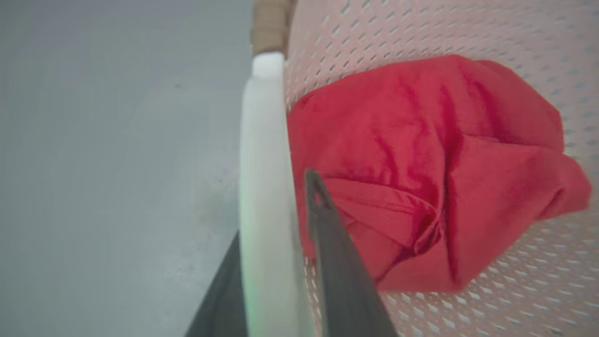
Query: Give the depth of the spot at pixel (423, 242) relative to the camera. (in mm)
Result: 188 millimetres
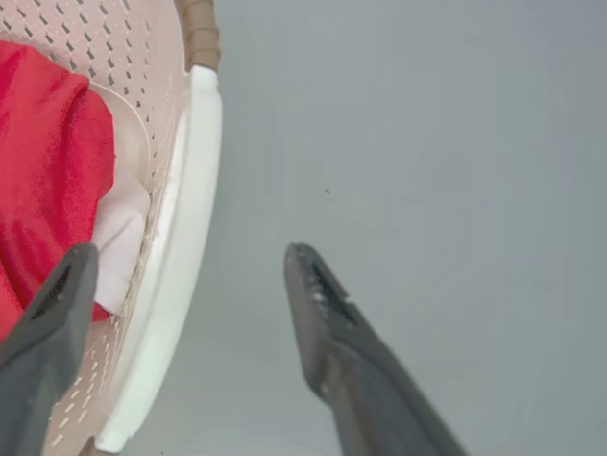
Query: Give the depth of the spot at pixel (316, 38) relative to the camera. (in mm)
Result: 347 millimetres
